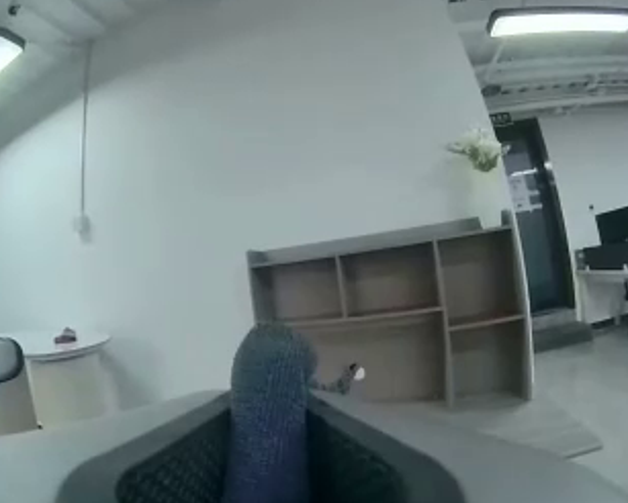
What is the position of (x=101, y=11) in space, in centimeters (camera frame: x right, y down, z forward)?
(-123.0, -144.6, 127.3)

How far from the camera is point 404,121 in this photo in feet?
3.61

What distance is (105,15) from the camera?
1.31 metres

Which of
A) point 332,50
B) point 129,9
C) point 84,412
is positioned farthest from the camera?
point 129,9

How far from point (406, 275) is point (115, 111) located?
1.63m

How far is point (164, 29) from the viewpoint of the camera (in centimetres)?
132.5

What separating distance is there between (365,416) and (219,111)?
139.4 cm

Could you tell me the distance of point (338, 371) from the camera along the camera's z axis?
1101mm

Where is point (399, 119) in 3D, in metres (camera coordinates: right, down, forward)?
(0.332, -0.492, 1.104)

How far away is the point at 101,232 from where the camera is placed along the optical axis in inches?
52.20

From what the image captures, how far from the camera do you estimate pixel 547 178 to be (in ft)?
10.65

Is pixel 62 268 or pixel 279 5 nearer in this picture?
pixel 279 5

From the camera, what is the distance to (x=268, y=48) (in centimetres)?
120.7

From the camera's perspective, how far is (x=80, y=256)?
134.8 centimetres

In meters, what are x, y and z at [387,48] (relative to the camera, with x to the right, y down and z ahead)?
(0.321, -0.823, 1.119)

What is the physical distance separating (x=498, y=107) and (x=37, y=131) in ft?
13.53

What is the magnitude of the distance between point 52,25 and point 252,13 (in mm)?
1298

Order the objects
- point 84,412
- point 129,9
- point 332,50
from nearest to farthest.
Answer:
point 84,412
point 332,50
point 129,9

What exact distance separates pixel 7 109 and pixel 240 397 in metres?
3.06

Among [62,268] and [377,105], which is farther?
[62,268]

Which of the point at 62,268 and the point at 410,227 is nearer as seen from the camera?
the point at 410,227

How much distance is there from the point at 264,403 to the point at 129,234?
58.17 inches

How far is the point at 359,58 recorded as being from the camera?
1.14m
